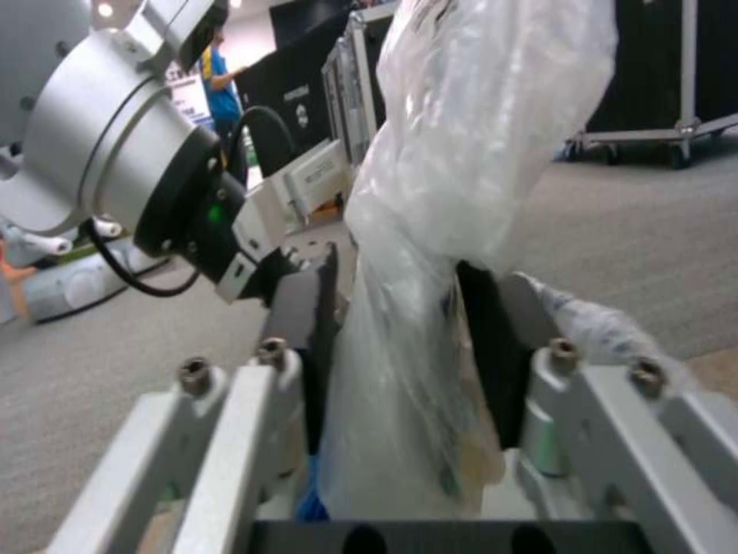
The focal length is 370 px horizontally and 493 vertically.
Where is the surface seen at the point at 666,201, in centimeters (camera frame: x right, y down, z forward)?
(111.0, -21.3, 139.5)

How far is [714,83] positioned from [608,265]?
47.48 inches

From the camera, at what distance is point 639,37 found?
1.759 metres

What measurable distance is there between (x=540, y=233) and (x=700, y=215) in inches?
19.15

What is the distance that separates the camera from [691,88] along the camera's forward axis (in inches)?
63.05

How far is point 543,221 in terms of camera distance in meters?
1.530

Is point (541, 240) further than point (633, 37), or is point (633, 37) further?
point (633, 37)

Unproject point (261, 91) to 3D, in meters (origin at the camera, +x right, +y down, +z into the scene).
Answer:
(-0.895, -1.136, 3.038)

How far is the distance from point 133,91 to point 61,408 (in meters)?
1.312

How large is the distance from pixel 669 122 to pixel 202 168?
213.5 centimetres

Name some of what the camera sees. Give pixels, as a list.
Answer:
- clear bag liner (430, 254)

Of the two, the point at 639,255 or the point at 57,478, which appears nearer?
the point at 57,478

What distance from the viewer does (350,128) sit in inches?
59.33

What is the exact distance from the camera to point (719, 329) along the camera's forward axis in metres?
0.706

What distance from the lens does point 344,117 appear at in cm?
154.8

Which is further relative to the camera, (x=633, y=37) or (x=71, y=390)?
(x=633, y=37)

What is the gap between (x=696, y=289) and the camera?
2.781ft

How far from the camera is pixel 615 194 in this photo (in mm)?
1634
